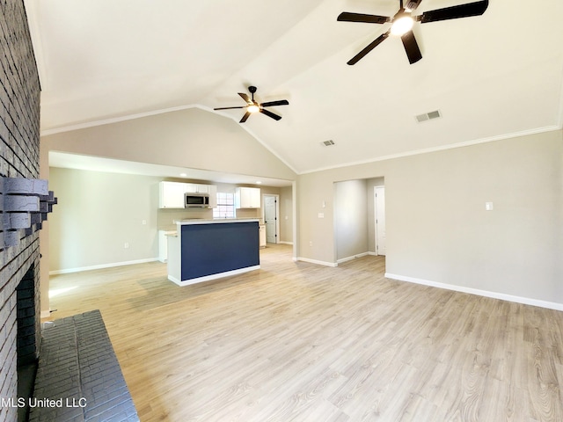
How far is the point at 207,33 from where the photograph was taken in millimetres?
1936

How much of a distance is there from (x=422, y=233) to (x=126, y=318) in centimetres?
490

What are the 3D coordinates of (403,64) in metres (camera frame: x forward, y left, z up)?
(2.85, -1.49, 1.80)

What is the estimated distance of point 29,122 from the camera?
1479 mm

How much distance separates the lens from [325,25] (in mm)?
2414

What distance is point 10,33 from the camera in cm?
100

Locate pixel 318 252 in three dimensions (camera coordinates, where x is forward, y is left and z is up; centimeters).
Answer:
(605, -95, -109)

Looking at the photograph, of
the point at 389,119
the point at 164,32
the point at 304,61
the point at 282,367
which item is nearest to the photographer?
the point at 164,32

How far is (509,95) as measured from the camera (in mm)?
2939

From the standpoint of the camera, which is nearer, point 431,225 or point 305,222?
point 431,225

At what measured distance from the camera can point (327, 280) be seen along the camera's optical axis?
459 centimetres

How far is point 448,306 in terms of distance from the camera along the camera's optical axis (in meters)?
3.30

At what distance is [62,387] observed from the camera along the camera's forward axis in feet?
4.78

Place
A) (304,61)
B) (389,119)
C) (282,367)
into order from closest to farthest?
(282,367), (304,61), (389,119)

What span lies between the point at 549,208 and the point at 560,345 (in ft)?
6.08

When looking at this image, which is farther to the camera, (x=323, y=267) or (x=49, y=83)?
(x=323, y=267)

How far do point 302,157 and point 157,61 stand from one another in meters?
3.97

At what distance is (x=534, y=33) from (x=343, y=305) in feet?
11.9

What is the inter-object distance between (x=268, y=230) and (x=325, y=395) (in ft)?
26.9

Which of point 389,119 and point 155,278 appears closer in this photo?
point 389,119

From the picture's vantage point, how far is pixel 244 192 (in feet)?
27.2

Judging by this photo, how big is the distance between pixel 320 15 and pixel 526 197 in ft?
12.3

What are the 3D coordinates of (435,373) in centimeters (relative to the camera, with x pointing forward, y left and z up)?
(198, -131, -138)
